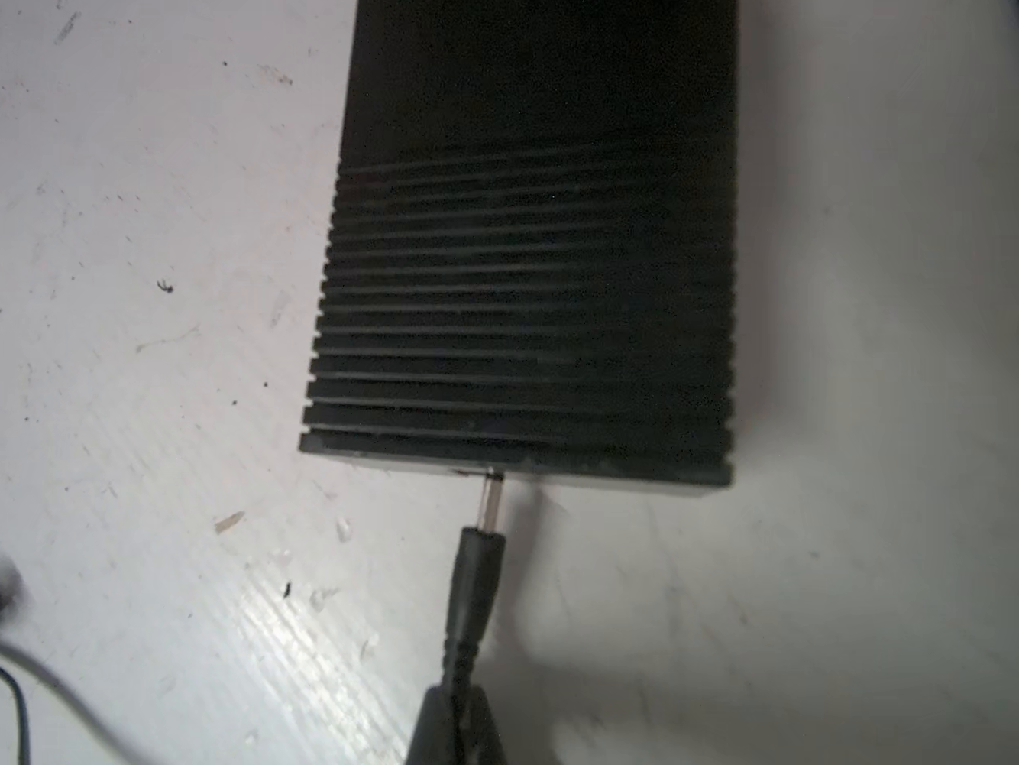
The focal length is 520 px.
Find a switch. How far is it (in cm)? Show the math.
Location: (525, 228)
Endpoints: (331, 220), (734, 227)
Size in the image = √((734 - 331)² + (227 - 220)²) = 403 px
Physical size ≈ 6.6 cm
Distance = focal length · physical size / size in the image = 520 · 6.6 / 403 = 8.5 cm
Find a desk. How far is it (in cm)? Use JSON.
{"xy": [42, 324], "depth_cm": 14.6}
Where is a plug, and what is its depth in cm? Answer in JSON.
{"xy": [477, 582], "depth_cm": 9.1}
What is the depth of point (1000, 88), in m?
0.089
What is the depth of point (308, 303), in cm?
12.2
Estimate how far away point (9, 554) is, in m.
0.137
